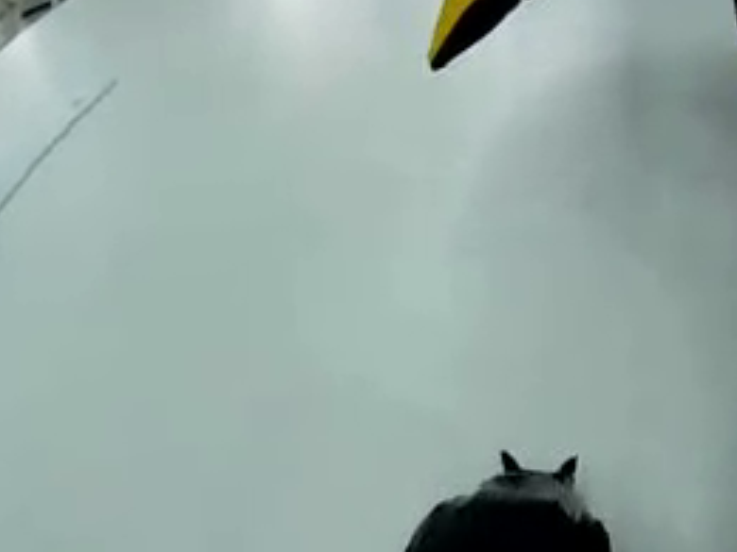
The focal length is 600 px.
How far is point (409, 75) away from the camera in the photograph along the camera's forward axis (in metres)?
0.41

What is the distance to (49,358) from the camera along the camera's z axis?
305 millimetres

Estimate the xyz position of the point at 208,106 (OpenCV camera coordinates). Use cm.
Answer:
(-13.1, -13.5, 45.6)

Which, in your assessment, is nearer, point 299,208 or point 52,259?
point 299,208

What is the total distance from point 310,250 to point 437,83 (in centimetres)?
16.7

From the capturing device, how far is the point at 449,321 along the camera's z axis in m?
0.25

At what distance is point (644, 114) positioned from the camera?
328mm

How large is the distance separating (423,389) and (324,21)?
416mm

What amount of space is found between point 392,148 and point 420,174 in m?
0.03

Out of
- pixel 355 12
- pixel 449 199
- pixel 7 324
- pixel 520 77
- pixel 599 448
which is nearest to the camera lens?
pixel 599 448

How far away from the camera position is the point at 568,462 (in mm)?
192

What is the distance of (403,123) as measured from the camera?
0.37 m

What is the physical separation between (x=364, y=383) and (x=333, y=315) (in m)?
0.04

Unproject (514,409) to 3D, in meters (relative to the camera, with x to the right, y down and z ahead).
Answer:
(0.054, 0.050, 0.215)

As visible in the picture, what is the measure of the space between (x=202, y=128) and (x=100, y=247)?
12.2 centimetres

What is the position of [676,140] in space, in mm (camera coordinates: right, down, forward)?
(170, -83, 305)

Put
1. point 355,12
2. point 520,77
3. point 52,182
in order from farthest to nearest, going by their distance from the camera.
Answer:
point 355,12, point 52,182, point 520,77

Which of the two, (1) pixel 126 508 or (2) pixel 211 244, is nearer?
(1) pixel 126 508

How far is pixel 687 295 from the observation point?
0.23 meters

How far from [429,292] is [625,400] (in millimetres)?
98

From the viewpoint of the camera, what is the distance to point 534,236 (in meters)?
0.27

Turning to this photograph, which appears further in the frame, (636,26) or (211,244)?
(636,26)

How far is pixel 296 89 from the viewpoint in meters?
0.44
